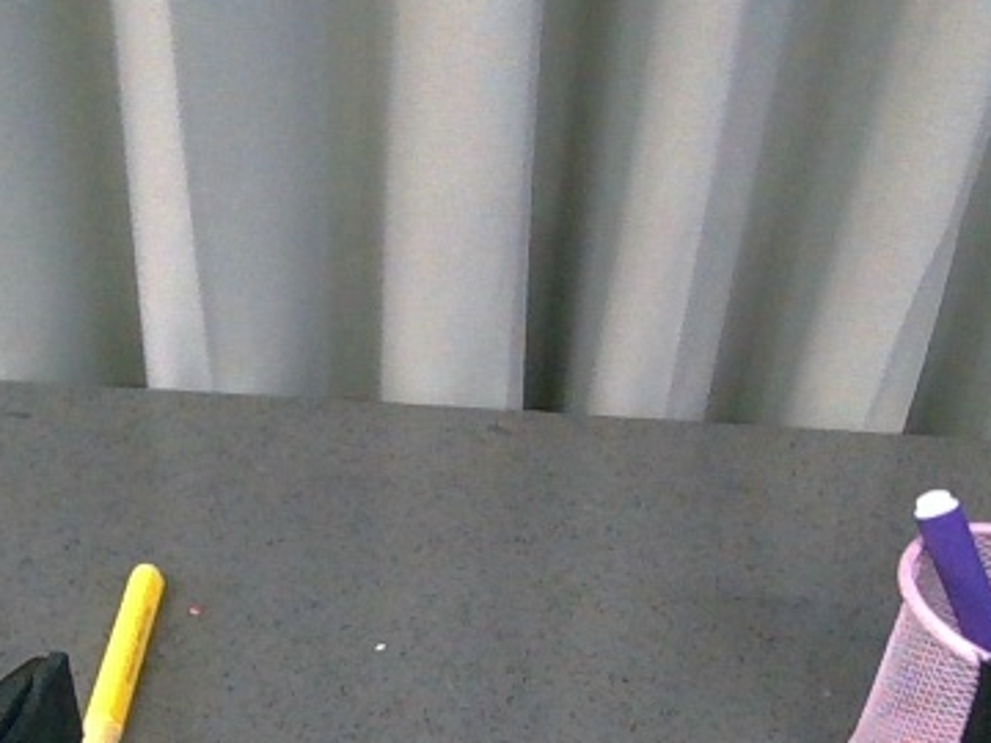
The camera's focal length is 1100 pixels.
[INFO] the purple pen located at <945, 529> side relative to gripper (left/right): Right
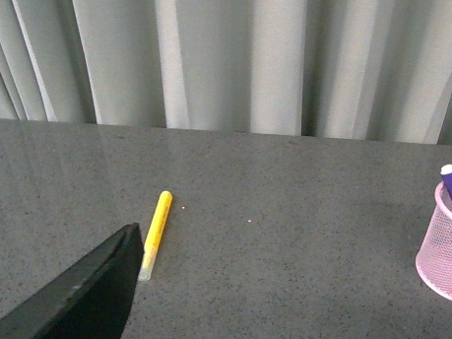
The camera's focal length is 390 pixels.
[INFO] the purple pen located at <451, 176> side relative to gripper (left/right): Right
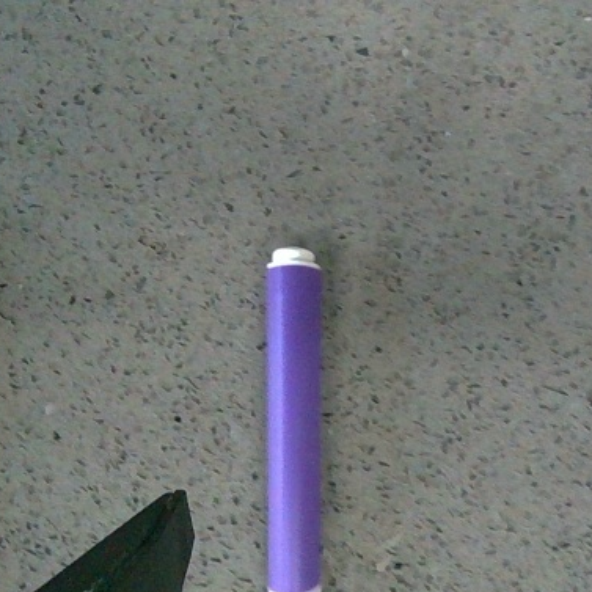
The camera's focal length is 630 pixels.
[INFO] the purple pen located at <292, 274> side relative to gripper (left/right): Left
